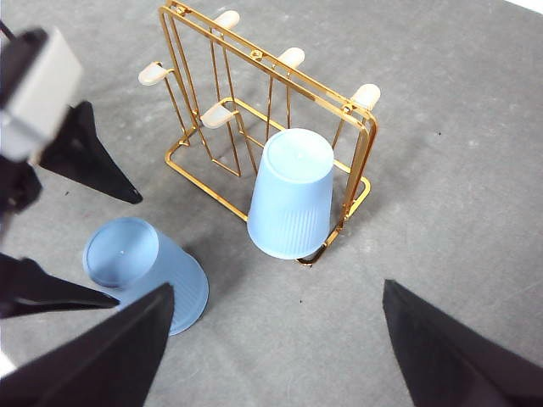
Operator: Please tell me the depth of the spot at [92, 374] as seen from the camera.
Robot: Its depth is about 78 millimetres.
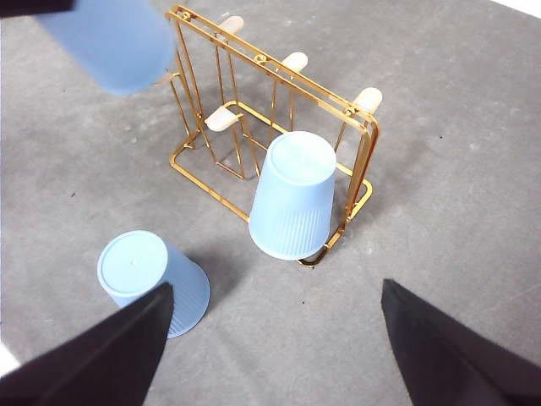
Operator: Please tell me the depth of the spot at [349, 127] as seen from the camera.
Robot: Its depth is about 498 millimetres.
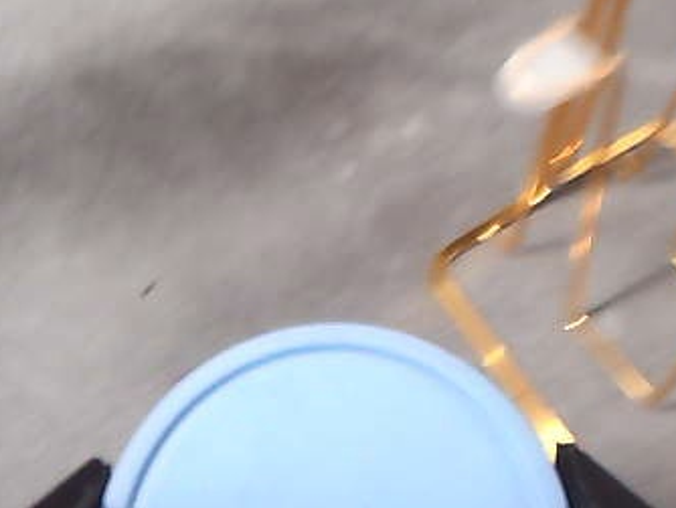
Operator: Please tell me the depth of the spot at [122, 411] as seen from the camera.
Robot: Its depth is about 359 millimetres.
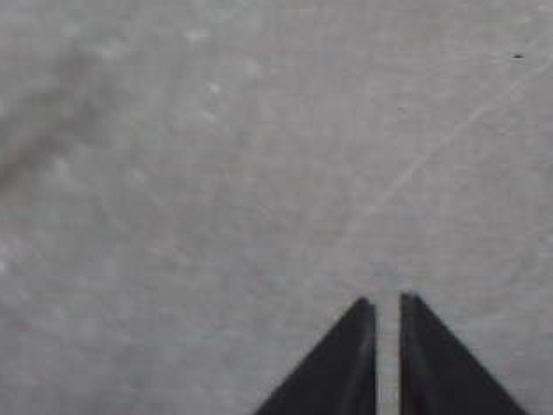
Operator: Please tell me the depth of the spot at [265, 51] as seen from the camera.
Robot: Its depth is about 446 millimetres.
